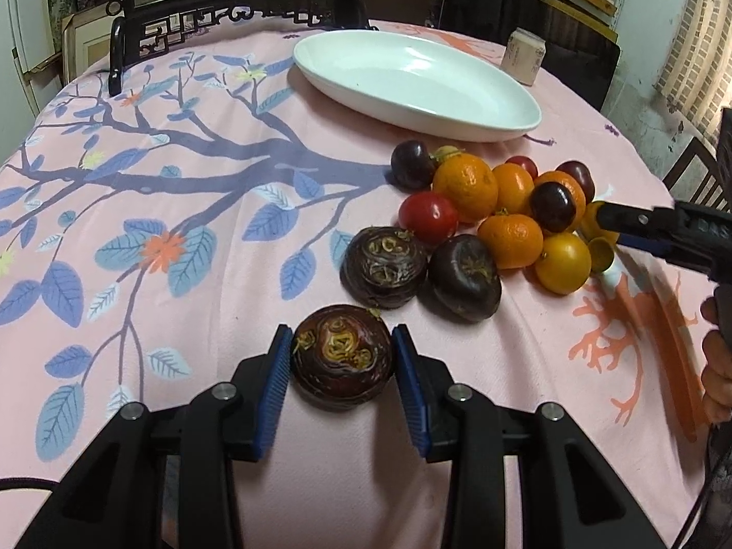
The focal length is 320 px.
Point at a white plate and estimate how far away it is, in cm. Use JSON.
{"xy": [413, 83], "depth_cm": 30.0}
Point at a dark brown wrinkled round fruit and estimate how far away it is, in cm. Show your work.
Location: (342, 351)
Edge pixels: (292, 358), (391, 354)
Apparent size = √((391 - 292)² + (358 - 354)²) = 99 px
Real size ≈ 3.5 cm
Distance from the camera = focal length × real size / apparent size = 320 × 3.5 / 99 = 11.3 cm
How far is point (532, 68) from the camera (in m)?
0.383
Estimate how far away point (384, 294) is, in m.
0.134
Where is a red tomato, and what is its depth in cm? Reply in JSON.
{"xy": [425, 213], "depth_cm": 15.4}
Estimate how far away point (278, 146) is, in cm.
20.8
